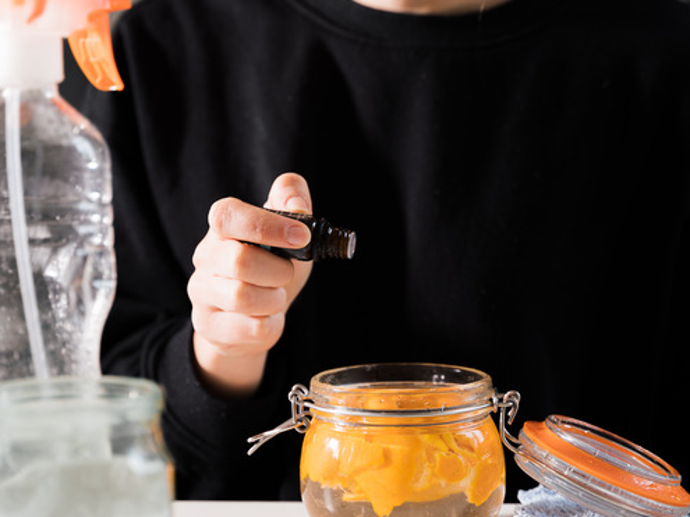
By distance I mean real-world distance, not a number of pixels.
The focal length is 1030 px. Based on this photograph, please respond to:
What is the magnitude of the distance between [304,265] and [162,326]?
0.68ft

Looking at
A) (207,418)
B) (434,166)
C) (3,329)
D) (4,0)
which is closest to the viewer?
(4,0)

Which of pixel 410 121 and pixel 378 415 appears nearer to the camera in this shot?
pixel 378 415

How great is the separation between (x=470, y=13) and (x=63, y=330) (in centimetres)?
47

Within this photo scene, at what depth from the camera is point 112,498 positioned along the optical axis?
38 cm

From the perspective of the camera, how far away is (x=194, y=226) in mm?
907

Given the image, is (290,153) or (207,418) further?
(290,153)

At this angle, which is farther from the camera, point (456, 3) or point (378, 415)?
point (456, 3)

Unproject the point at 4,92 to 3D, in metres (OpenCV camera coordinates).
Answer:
(-0.17, -0.08, 0.51)

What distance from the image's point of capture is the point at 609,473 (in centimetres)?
52

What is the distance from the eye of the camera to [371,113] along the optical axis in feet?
3.02

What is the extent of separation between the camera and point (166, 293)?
36.0 inches

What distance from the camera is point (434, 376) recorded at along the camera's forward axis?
1.91 ft

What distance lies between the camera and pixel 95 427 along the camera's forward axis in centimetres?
38

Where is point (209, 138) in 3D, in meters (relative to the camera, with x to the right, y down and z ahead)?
(-0.12, -0.11, 0.93)

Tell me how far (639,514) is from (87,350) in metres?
0.35

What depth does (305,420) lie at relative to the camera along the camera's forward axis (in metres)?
0.57

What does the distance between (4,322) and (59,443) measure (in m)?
0.28

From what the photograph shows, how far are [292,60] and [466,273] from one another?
0.81ft

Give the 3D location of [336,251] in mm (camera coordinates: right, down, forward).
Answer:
(-4, -4, 543)

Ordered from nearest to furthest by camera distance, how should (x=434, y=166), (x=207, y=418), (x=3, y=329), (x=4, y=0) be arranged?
1. (x=4, y=0)
2. (x=3, y=329)
3. (x=207, y=418)
4. (x=434, y=166)

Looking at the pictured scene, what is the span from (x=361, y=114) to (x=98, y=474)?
1.94ft

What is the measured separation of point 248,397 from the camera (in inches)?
30.8
